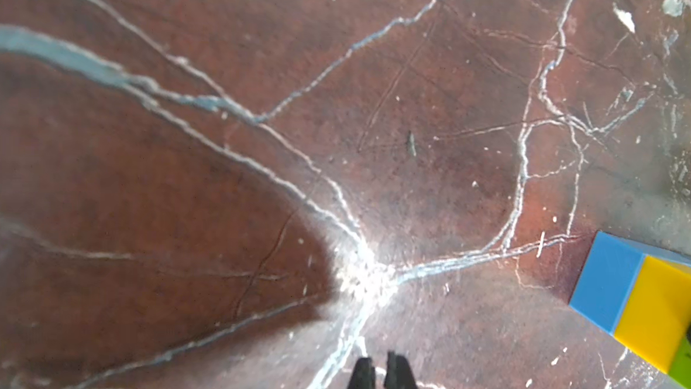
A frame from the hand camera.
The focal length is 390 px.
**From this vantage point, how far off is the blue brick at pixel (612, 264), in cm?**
15.3 centimeters

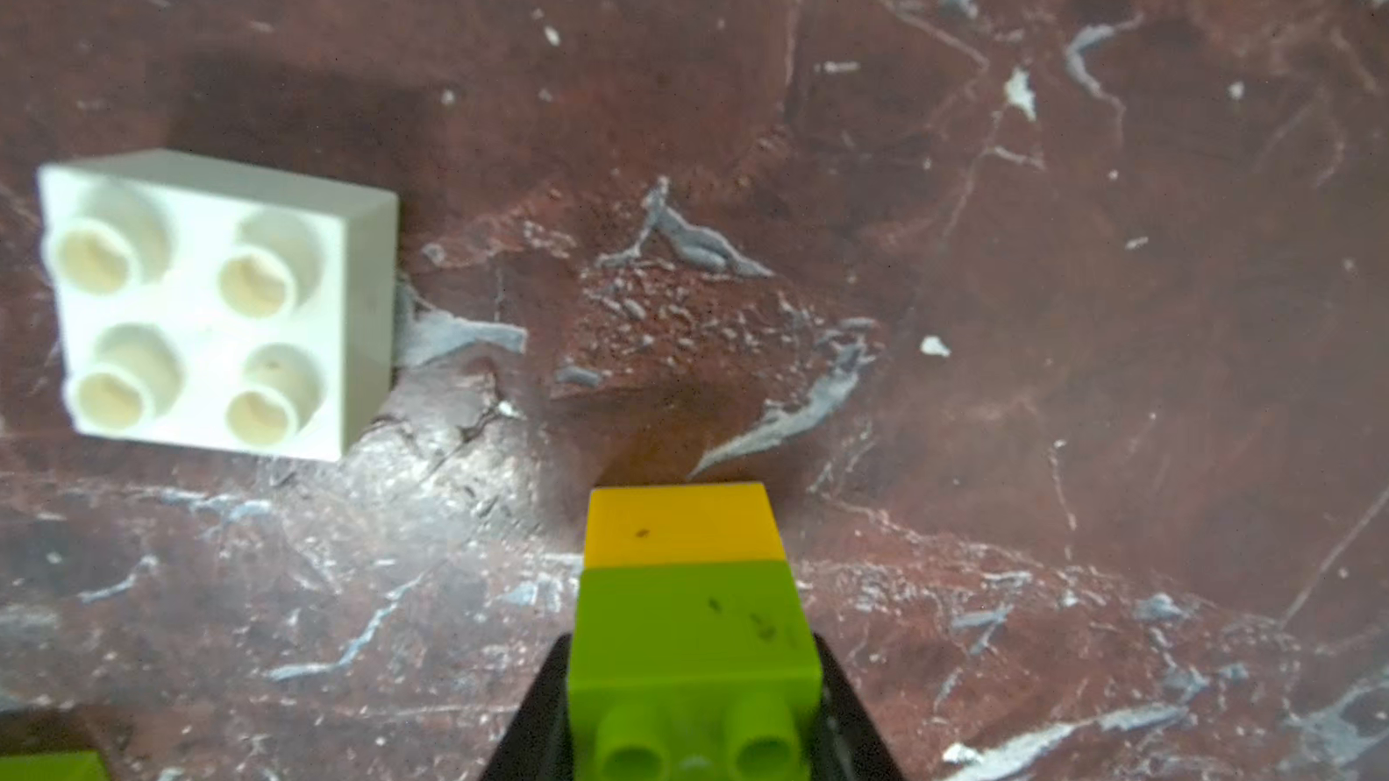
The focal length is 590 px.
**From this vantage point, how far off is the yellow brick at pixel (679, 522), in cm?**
9.5 centimeters

